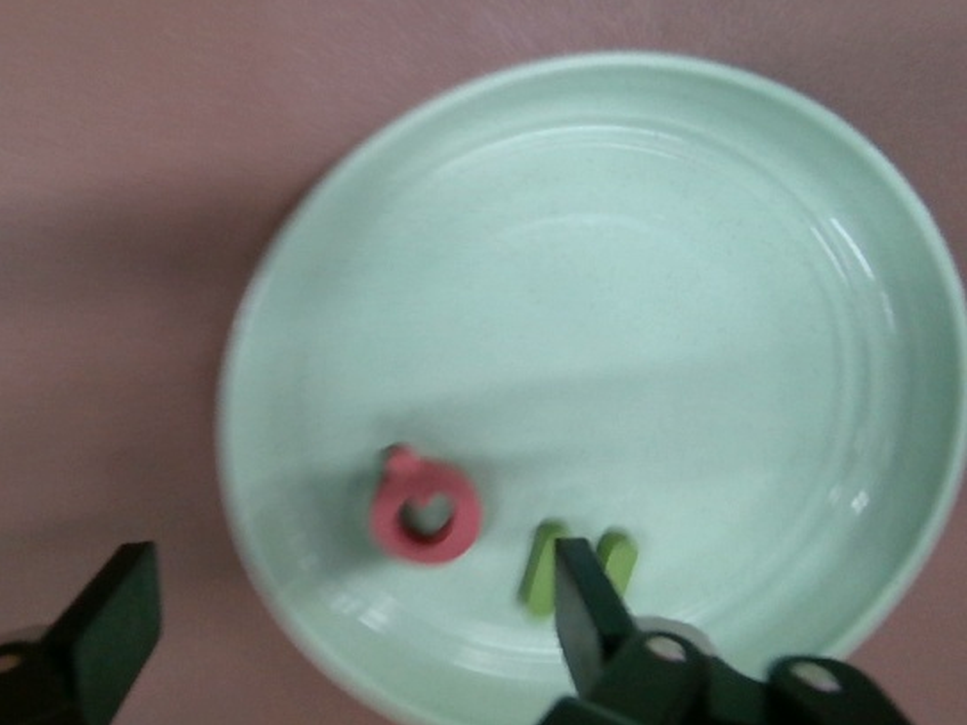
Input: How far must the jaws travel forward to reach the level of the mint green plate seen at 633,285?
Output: Approx. 1.5 inches.
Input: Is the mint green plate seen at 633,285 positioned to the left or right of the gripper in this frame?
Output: Right.
